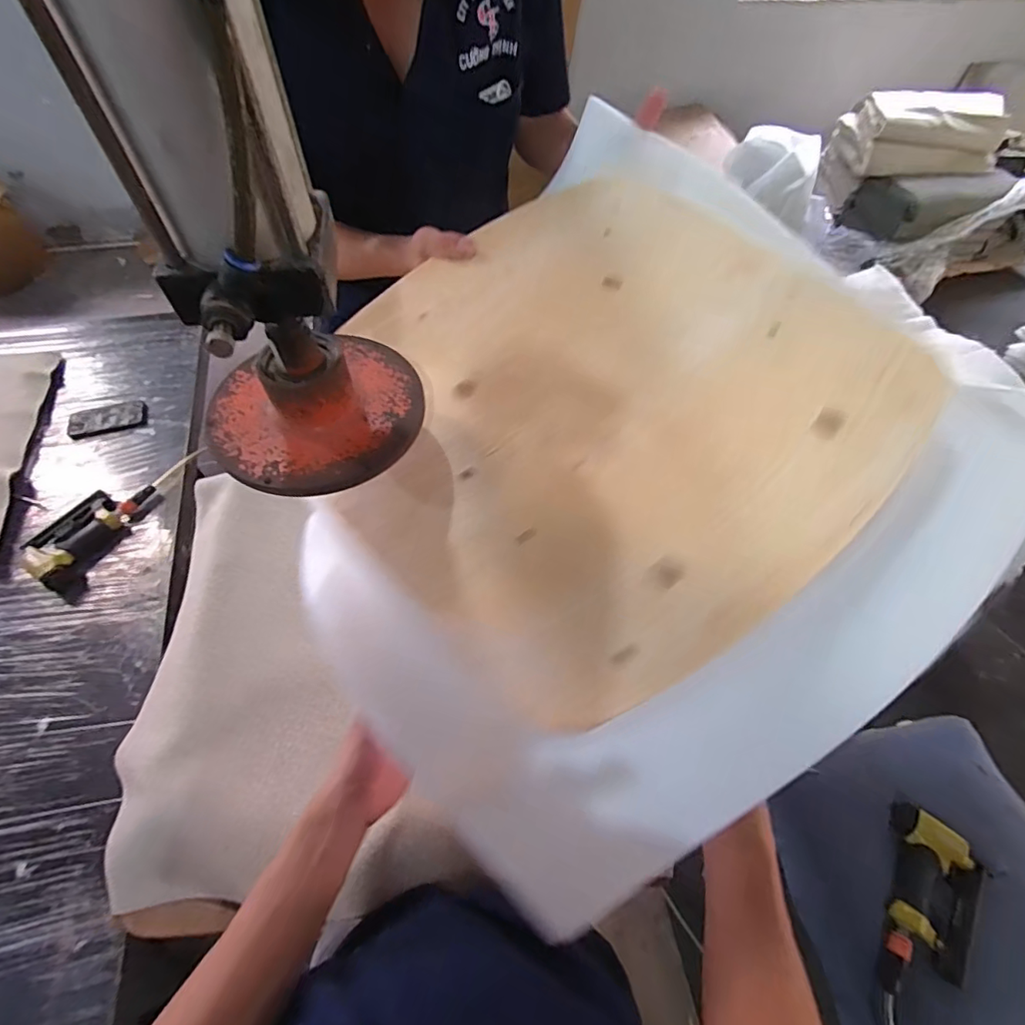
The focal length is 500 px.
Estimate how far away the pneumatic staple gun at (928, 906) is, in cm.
76.8
